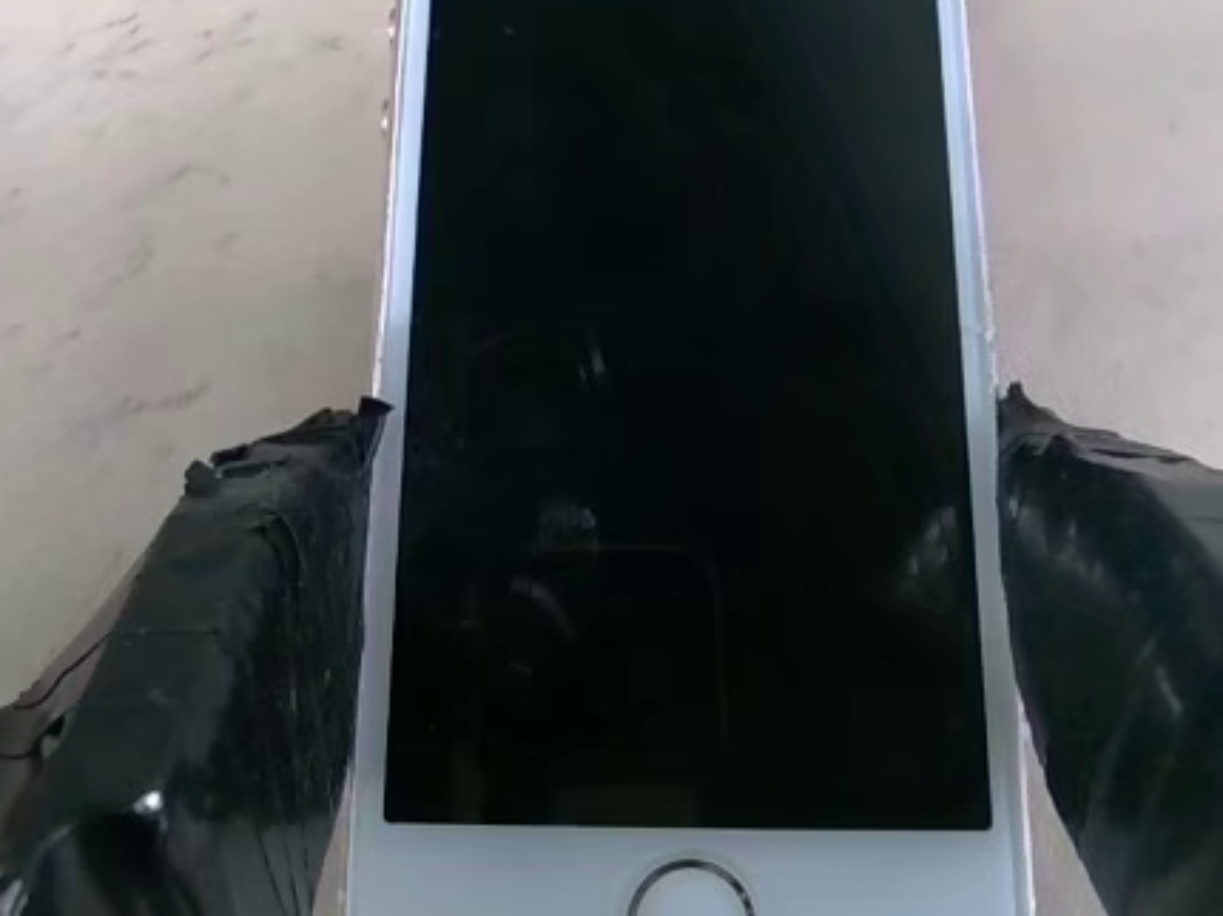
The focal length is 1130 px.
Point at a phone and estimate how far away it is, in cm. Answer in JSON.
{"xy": [686, 783], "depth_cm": 9.0}
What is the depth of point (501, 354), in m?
0.100
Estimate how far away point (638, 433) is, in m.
0.098
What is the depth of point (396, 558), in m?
0.095
